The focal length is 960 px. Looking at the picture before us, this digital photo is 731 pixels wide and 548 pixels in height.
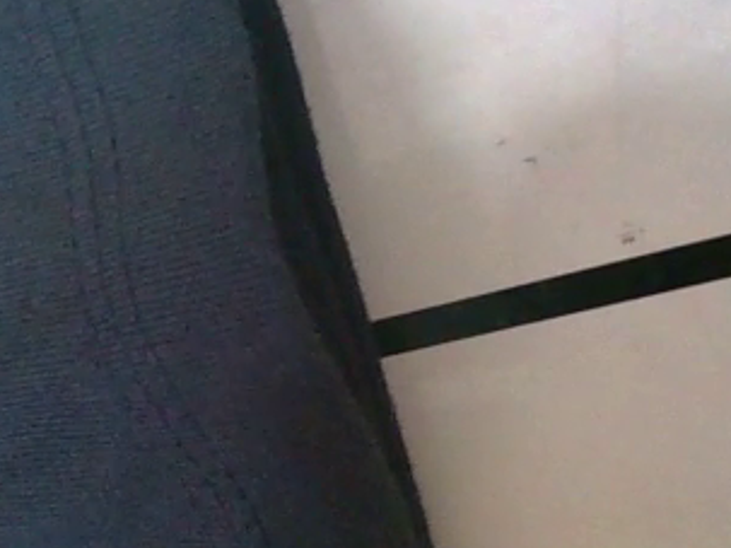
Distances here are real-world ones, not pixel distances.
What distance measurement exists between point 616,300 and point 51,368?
61 millimetres

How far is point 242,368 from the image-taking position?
3.93 inches

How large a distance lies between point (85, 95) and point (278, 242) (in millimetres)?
27

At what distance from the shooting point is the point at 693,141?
94 mm

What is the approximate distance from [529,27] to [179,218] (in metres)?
0.040

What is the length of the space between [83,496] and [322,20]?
5.8 cm

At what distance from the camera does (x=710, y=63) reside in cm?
9.4

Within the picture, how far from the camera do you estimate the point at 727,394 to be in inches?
3.68

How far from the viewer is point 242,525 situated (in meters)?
0.100

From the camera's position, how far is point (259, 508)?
3.92 inches

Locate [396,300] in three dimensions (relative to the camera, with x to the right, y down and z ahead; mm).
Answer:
(3, 3, 101)

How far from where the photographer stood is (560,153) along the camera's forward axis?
0.318 ft

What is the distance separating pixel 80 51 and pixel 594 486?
70 mm

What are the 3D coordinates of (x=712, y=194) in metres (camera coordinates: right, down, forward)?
(0.032, -0.007, 0.094)

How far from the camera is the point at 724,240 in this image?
9.4 cm

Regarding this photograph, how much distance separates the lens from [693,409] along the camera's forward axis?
0.094 meters

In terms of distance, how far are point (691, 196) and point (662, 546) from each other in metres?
0.034

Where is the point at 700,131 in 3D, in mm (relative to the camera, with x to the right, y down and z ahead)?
(31, -13, 94)
